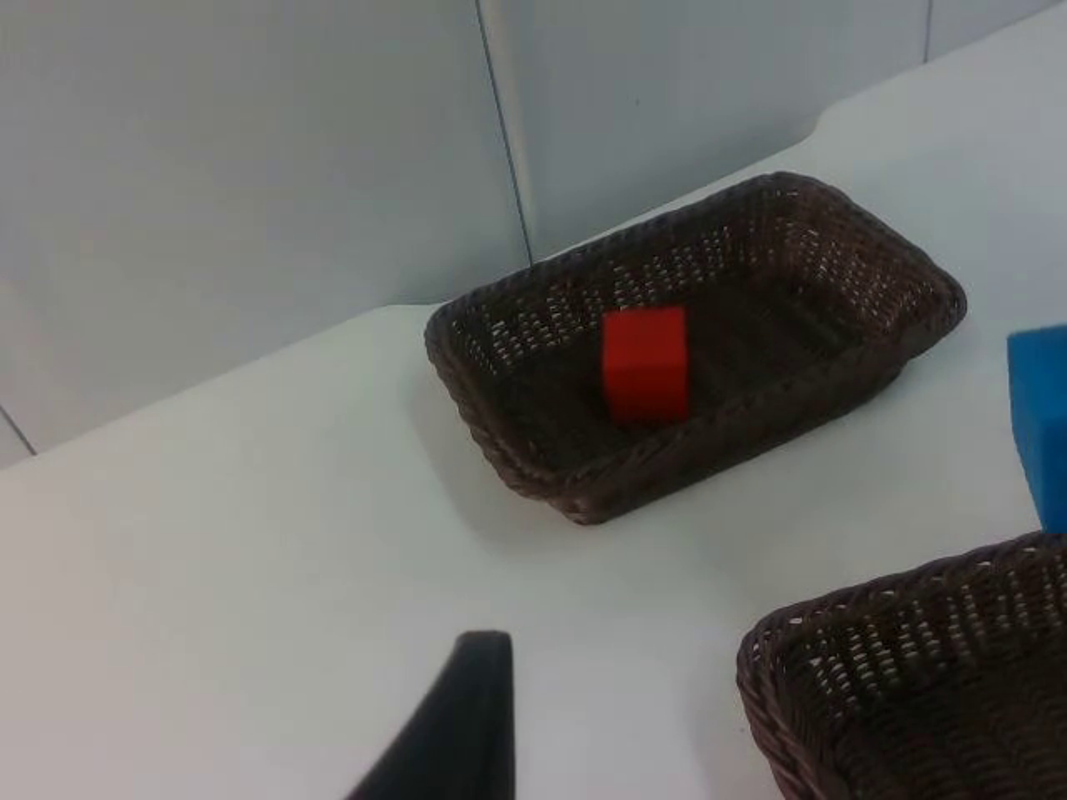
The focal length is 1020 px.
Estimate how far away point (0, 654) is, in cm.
61.2
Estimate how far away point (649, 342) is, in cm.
60.8
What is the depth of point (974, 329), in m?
0.669
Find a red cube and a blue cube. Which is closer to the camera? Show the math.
Red cube: at (644, 360), depth: about 59.8 cm
Blue cube: at (1041, 419), depth: about 33.0 cm
Compare the depths: 33.0 < 59.8
Answer: blue cube
